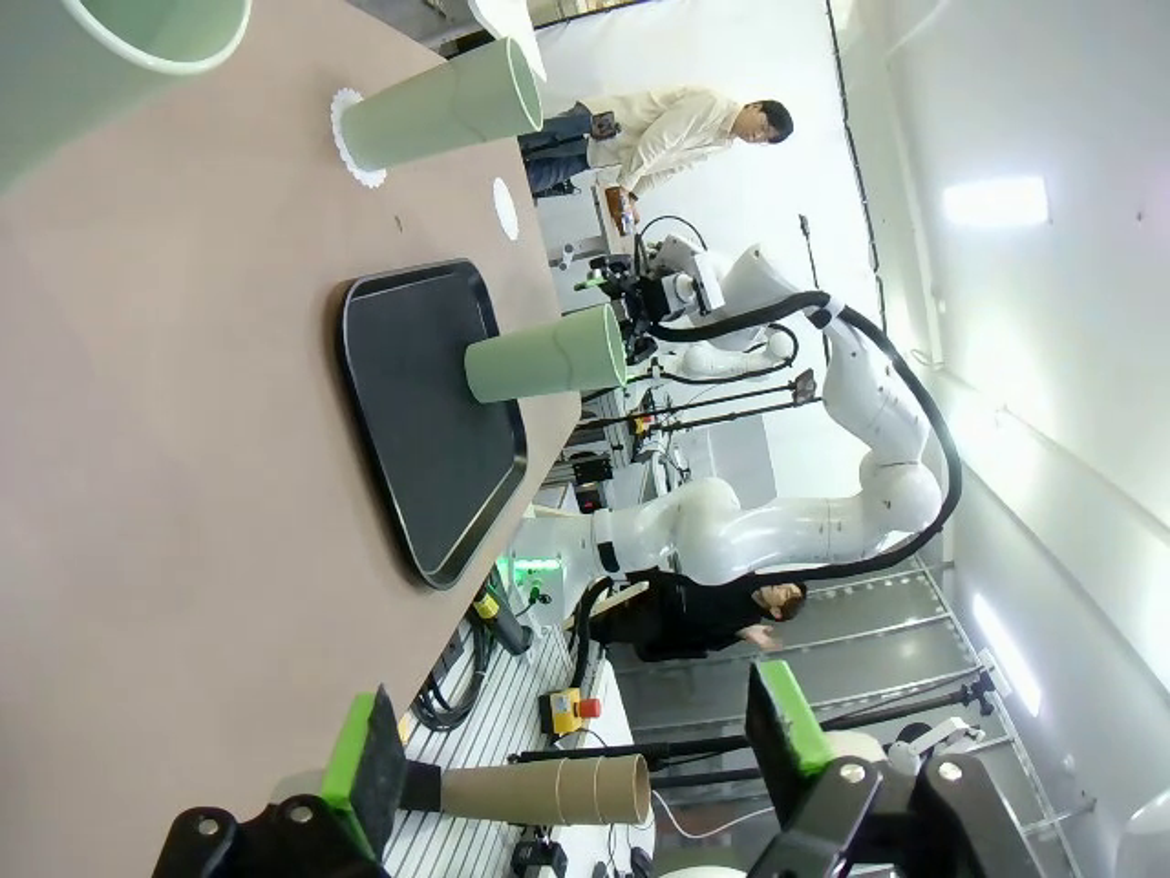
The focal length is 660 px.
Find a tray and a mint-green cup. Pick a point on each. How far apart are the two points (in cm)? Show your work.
Tray: at (445, 456), depth ≈ 60.1 cm
Mint-green cup: at (574, 352), depth ≈ 64.4 cm
Difference in the image plane ≈ 15.6 cm
Depth difference = 64.4 − 60.1 = 4.3 cm
Total distance = √(difference in the image plane² + depth difference²) = √(15.6² + 4.3²) = 16.2 cm
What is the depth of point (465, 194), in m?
0.764
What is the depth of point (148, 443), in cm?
27.4
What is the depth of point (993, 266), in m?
2.823
